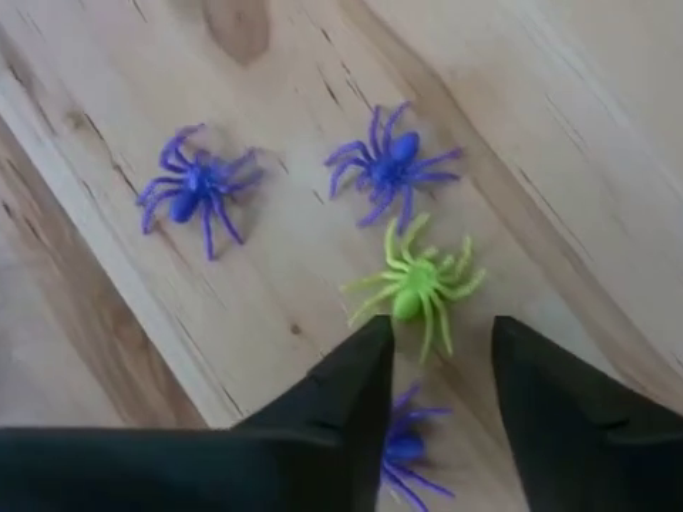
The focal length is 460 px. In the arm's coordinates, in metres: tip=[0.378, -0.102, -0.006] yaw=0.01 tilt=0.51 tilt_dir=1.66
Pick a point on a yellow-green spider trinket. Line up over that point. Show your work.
Yellow-green spider trinket: pixel (429, 283)
Spot straight below the gripper: (447, 339)
Error right in the picture: about -0.004 m
Error up in the picture: about 0.014 m
Picture right, in the arm's axes = (cos(yaw), sin(yaw)) = (cos(0.01), sin(0.01)) = (1.000, 0.010)
Picture up, in the arm's axes = (-sin(yaw), cos(yaw)) = (-0.010, 1.000)
Move = error right * picture right + error up * picture up = -0.004 * (1.000, 0.010) + 0.014 * (-0.010, 1.000) = (-0.004, 0.014) m
Goal = tip + move = (0.378, -0.102) + (-0.004, 0.014) = (0.374, -0.088) m
Distance to move = sqrt((-0.004)^2 + 0.014^2) = 0.015 m
Lined up before moving (within 0.02 m)? 0.015 < 0.02, so yes
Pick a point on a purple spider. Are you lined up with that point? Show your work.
Purple spider: pixel (201, 184)
Spot straight below the gripper: (447, 339)
Error right in the picture: about -0.062 m
Error up in the picture: about 0.040 m
Picture right, in the arm's axes = (cos(yaw), sin(yaw)) = (cos(0.01), sin(0.01)) = (1.000, 0.010)
Picture up, in the arm's axes = (-sin(yaw), cos(yaw)) = (-0.010, 1.000)
Move = error right * picture right + error up * picture up = -0.062 * (1.000, 0.010) + 0.040 * (-0.010, 1.000) = (-0.062, 0.039) m
Goal = tip + move = (0.378, -0.102) + (-0.062, 0.039) = (0.316, -0.063) m
Distance to move = sqrt((-0.062)^2 + 0.039^2) = 0.073 m
Lined up (within 0.02 m)? 0.073 >= 0.02, so no
